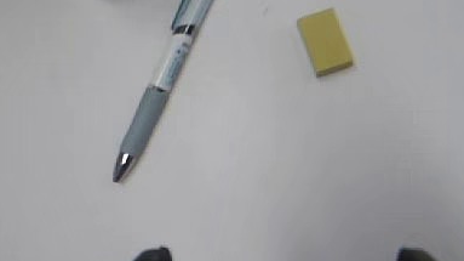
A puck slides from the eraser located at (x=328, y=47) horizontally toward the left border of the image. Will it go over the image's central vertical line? yes
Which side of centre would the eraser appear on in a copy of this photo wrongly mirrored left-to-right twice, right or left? right
